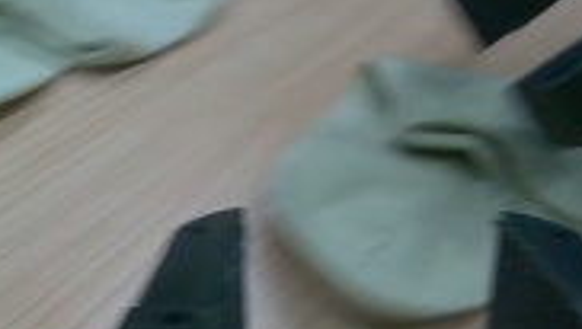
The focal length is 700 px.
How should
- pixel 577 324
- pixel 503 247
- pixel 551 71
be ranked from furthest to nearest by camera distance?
pixel 551 71, pixel 503 247, pixel 577 324

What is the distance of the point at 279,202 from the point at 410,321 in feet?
0.164

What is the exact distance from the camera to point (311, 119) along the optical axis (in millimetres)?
229

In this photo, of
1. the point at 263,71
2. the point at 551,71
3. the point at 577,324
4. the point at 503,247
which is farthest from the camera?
the point at 263,71

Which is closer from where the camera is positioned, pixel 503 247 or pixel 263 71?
pixel 503 247

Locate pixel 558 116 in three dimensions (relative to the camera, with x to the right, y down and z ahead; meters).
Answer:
(0.062, -0.011, 0.163)

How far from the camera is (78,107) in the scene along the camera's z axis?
22.2 centimetres

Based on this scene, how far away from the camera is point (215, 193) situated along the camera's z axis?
200 mm

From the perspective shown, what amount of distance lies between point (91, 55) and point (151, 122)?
0.033m

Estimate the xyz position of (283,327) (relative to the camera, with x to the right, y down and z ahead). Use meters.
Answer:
(-0.002, 0.040, 0.166)

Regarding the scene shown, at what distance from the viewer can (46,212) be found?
7.39 inches

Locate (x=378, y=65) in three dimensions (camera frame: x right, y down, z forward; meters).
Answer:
(0.030, -0.033, 0.243)

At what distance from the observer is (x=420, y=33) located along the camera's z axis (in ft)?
0.908

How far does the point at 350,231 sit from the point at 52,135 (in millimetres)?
93

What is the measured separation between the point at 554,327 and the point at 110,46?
0.619ft

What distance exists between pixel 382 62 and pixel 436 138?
0.042 metres

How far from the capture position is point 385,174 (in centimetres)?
20.9

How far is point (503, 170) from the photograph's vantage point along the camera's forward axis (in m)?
0.212

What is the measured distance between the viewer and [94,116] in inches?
8.63

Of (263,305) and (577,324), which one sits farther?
(263,305)

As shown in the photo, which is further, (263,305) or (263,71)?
(263,71)

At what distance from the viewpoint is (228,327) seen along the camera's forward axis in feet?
0.266

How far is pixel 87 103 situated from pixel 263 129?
0.183 ft
